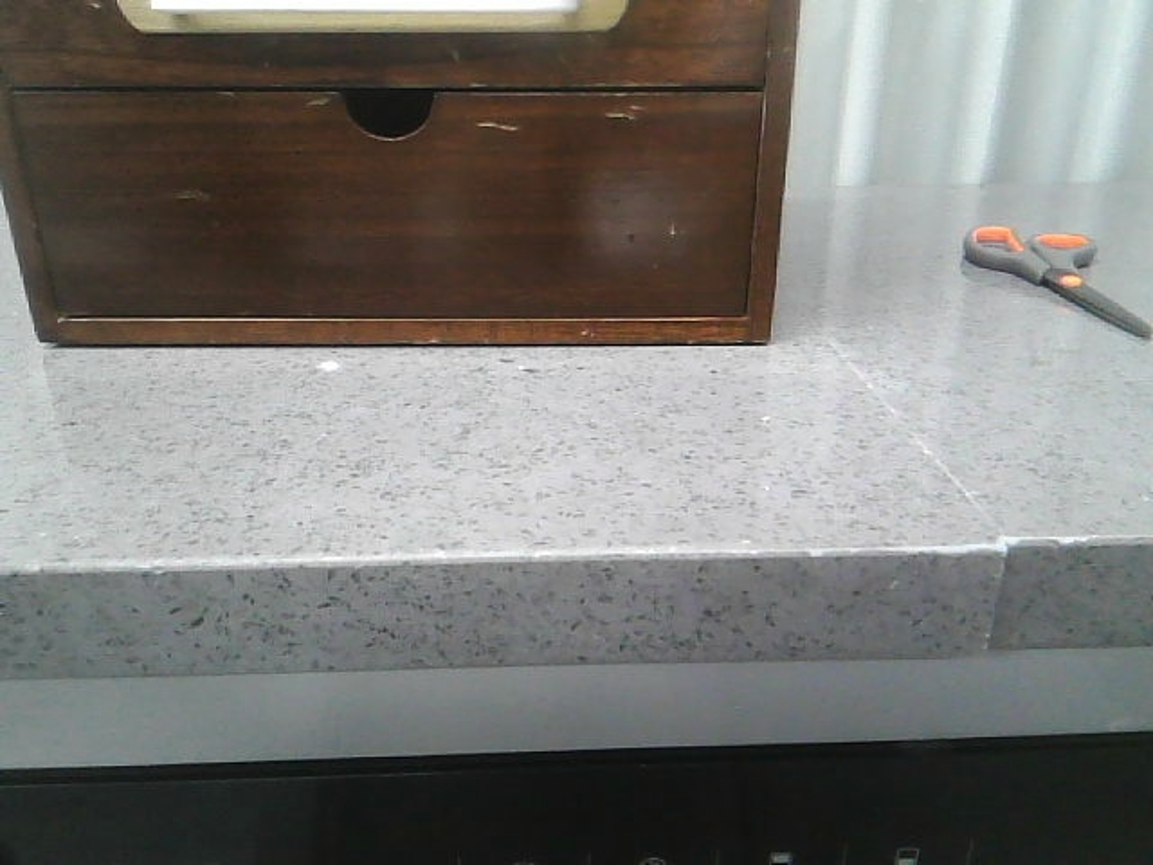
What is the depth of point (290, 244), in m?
0.402
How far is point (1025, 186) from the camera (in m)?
0.934
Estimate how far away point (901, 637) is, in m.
0.271
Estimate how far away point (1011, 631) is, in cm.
27.5
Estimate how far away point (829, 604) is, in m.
0.266
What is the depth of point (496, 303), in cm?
41.4
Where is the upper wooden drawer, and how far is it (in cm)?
(319, 44), 37.1 cm
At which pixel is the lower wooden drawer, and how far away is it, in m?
(145, 204), 0.397 m
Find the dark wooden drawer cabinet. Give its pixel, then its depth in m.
(238, 173), 0.392 m
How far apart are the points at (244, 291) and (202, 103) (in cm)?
8.2
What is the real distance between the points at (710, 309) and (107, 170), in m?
0.276
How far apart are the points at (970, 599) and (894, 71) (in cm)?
80.5
